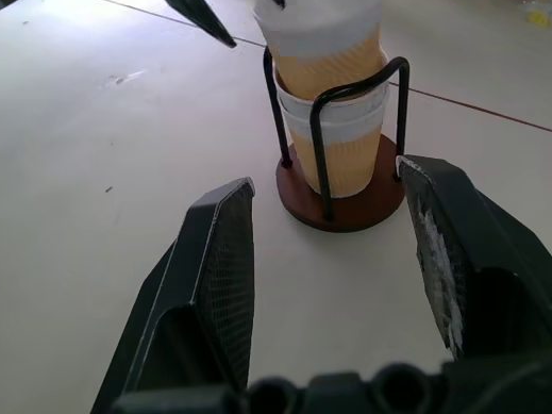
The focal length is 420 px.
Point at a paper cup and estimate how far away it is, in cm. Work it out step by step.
Location: (323, 38)
Edge pixels: (268, 46), (380, 1)
Size in the image = √((380 − 268)² + (46 − 1)²) = 121 px
Physical size ≈ 5.9 cm
Depth = focal length × physical size / size in the image = 420 × 5.9 / 121 = 20.5 cm
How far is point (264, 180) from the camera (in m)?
0.34
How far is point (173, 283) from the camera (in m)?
0.07
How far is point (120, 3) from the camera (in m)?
0.59
